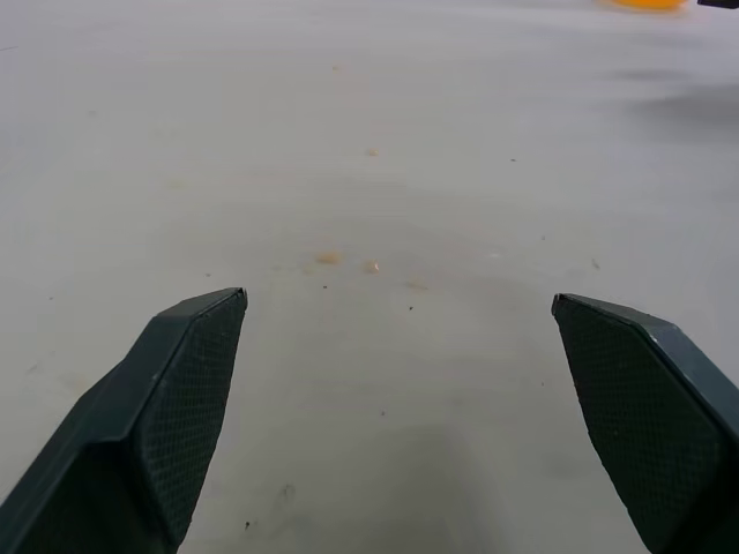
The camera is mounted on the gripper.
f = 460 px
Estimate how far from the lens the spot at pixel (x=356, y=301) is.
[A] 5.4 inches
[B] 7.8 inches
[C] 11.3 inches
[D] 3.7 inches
A

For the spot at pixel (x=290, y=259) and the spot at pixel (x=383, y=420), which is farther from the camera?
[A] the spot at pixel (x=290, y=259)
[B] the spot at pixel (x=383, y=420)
A

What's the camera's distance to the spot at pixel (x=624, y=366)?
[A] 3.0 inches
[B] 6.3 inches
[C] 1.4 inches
A

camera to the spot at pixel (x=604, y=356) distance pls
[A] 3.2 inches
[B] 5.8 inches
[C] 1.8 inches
A

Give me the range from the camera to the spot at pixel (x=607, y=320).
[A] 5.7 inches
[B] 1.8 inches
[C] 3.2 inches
C

